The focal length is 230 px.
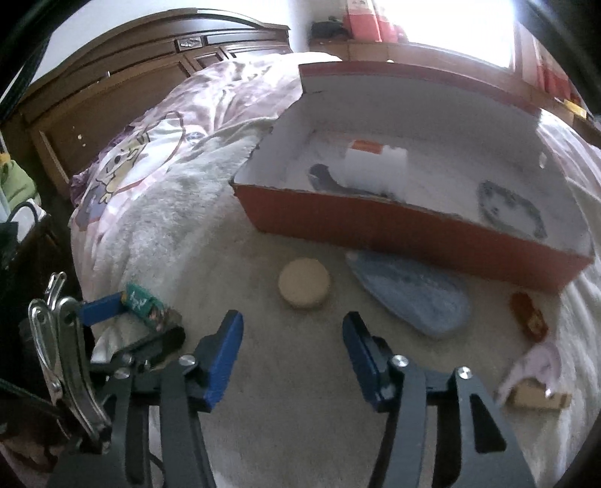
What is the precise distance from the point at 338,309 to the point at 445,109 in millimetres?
226

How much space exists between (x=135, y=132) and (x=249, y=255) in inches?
19.93

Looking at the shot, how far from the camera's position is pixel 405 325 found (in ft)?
0.38

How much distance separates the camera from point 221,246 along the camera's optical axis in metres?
0.18

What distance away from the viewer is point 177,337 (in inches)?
5.17

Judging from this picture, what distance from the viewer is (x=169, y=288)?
0.17 m

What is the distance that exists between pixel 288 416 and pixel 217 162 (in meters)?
0.26

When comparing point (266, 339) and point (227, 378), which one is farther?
point (266, 339)

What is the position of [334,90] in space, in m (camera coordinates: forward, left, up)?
(0.196, -0.046, 0.179)

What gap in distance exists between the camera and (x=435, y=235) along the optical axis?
10.6cm

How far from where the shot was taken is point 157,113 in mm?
429

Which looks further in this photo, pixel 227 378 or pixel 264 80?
pixel 264 80

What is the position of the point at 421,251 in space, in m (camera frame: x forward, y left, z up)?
(0.122, -0.078, 0.003)

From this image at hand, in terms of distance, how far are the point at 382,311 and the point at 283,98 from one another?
0.40 m

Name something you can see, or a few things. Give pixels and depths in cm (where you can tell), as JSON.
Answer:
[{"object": "red box", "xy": [375, 225], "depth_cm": 12.2}, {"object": "dark wooden headboard", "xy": [131, 98], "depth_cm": 54.9}, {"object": "round beige disc", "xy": [304, 277], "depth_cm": 13.6}, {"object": "white bottle", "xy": [375, 165], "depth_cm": 14.2}, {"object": "wooden block", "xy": [536, 398]}]

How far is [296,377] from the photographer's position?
0.384 feet

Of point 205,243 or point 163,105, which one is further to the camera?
point 163,105

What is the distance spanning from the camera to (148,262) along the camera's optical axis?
184mm
